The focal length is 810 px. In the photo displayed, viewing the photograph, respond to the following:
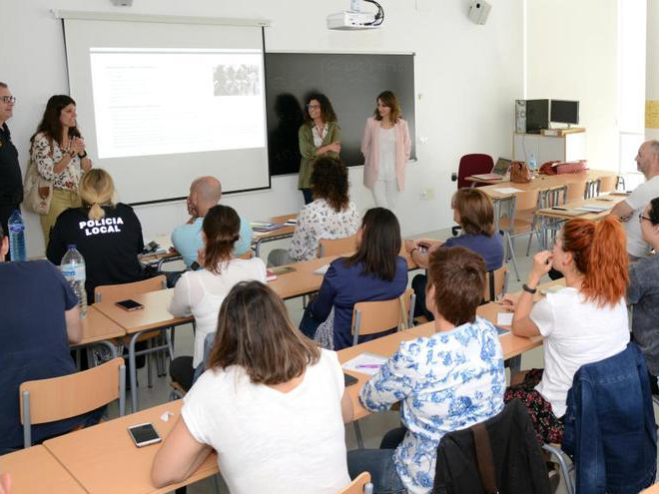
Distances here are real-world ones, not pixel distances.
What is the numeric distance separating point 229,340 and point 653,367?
237 cm

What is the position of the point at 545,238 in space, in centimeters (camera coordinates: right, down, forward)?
(224, -9, 836)

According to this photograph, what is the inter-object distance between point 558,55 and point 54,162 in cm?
732

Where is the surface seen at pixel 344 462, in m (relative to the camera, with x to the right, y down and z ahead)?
(0.05, 0.67, 2.52)

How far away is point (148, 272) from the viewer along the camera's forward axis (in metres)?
5.42

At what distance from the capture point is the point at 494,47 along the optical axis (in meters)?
10.6

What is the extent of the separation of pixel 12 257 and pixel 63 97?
1.44 metres

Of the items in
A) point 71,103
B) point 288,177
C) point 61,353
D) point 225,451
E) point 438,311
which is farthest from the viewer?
point 288,177

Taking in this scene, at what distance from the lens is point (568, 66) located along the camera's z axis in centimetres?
1120

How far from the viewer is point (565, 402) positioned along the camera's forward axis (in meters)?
3.29

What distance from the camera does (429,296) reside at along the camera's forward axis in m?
2.86

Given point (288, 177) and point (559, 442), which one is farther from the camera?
point (288, 177)

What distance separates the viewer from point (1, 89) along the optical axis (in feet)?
20.3

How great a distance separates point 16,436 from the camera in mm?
3230

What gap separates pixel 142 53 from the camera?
24.9ft

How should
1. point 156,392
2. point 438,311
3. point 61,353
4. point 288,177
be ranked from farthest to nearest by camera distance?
point 288,177, point 156,392, point 61,353, point 438,311

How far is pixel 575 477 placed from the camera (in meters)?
3.19

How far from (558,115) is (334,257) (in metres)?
6.02

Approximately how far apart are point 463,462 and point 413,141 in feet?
25.1

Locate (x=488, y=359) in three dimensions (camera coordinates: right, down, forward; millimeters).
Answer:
(529, 375, 2683)

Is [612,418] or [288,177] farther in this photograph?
[288,177]

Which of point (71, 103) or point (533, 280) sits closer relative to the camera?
point (533, 280)

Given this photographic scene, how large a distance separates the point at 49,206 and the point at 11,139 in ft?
2.18
